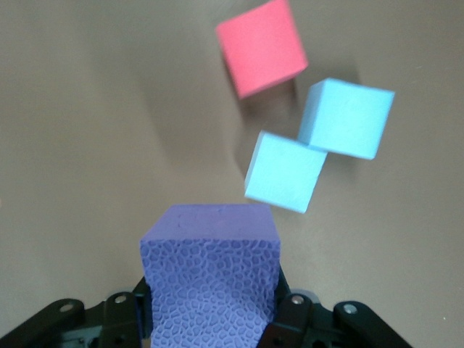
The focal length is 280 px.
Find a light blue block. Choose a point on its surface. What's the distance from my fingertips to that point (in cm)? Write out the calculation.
Where the fingertips would meet: at (216, 283), depth ≈ 16.4 cm
Light blue block: at (345, 116), depth ≈ 24.6 cm
Ahead = object depth − fingertip depth = 24.6 − 16.4 = 8.2 cm
Right of the fingertips ≈ 10.8 cm
Down from the fingertips ≈ -11.6 cm
Total distance = √(ahead² + right² + down²) = √(8.2² + 10.8² + (-11.6)²) = 17.8 cm
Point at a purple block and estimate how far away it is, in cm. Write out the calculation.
Position in the image: (210, 257)
Edge pixels: (145, 276), (278, 275)
Size in pixels = √((278 − 145)² + (276 − 275)²) = 133 px
Physical size ≈ 5.9 cm
Distance = focal length × physical size / size in pixels = 280 × 5.9 / 133 = 12.4 cm
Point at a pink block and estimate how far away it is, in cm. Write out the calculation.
Position in the image: (259, 43)
Edge pixels: (225, 60), (297, 34)
Size in pixels = √((297 − 225)² + (60 − 34)²) = 77 px
Physical size ≈ 6.4 cm
Distance = focal length × physical size / size in pixels = 280 × 6.4 / 77 = 23.3 cm
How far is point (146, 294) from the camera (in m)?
0.12
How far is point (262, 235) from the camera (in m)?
0.13
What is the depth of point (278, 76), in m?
0.24
